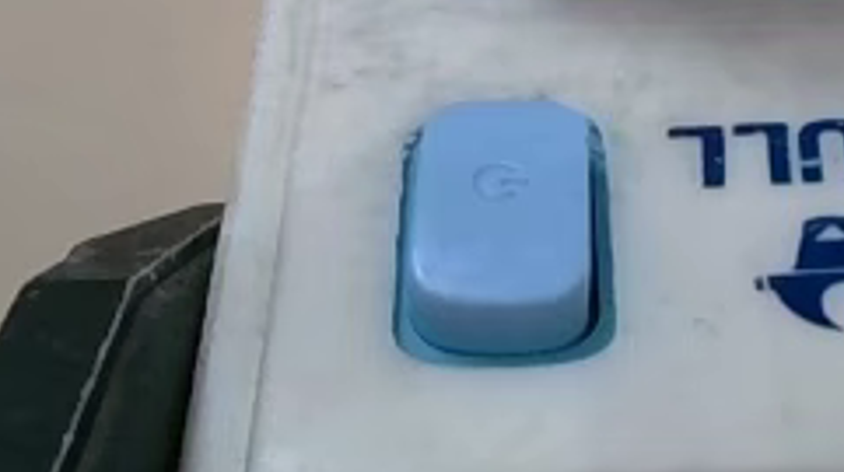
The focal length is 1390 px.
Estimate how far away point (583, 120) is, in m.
0.082
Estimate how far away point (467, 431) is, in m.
0.071
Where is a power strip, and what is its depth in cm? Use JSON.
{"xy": [740, 382], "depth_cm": 7.3}
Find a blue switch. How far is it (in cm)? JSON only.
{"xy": [499, 211], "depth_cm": 7.7}
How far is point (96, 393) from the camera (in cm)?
6.8
